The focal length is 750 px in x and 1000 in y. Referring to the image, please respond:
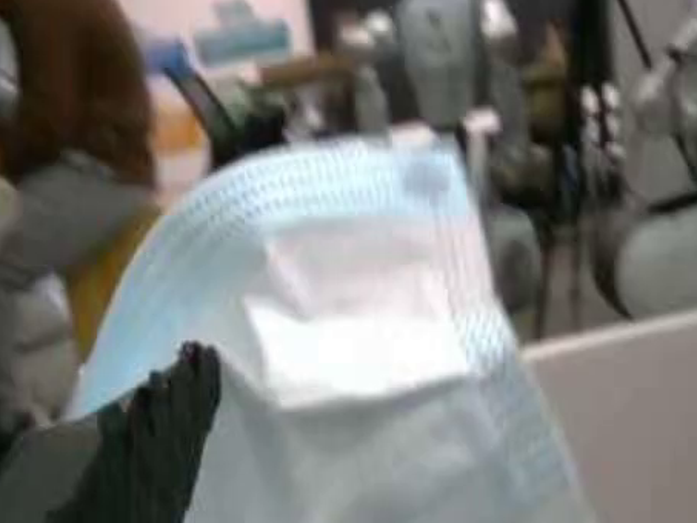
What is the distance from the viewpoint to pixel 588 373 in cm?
76.1

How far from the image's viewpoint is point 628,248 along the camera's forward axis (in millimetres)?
1274

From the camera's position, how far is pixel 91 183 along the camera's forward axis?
207.8cm

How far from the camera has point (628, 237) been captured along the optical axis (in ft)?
4.255

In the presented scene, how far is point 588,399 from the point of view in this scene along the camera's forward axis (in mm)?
763

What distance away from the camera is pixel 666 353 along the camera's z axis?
75.3 cm

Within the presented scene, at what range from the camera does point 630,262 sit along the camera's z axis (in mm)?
1264

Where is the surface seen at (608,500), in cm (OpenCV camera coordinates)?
(28.4, 19.5, 77.1)

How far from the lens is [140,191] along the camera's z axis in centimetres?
214.2

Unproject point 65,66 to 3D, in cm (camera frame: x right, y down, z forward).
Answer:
(-68.8, -35.3, 204.7)

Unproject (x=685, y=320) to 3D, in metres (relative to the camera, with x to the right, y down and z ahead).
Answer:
(0.358, 0.045, 0.752)

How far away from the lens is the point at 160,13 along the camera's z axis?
5705mm
